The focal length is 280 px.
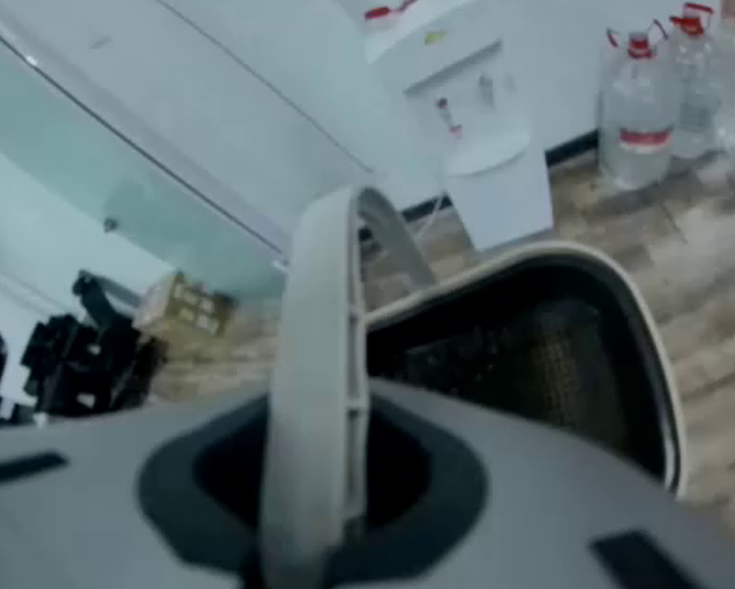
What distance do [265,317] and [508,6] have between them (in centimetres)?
178.4

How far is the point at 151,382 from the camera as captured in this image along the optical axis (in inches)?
85.01

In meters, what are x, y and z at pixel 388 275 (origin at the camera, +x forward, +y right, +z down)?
(1.275, 0.093, -0.082)

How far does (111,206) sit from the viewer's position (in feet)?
3.16

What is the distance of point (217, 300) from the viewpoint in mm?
1864

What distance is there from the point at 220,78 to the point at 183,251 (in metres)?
0.94

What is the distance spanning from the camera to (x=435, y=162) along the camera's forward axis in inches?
27.70

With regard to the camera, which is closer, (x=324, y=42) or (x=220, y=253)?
(x=324, y=42)

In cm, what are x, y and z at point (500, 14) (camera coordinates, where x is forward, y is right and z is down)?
(36.4, 28.2, -50.3)

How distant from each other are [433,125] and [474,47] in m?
0.20

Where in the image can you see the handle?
(320, 326)

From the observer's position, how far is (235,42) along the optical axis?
0.57m

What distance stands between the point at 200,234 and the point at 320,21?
1.02 meters

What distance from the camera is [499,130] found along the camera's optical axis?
0.62 meters

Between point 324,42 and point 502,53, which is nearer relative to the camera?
point 502,53

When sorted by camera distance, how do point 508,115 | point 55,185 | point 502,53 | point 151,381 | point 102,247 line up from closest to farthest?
point 502,53 < point 508,115 < point 55,185 < point 102,247 < point 151,381

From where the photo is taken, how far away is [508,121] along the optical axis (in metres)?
0.59

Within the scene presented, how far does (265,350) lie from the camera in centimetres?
153.0
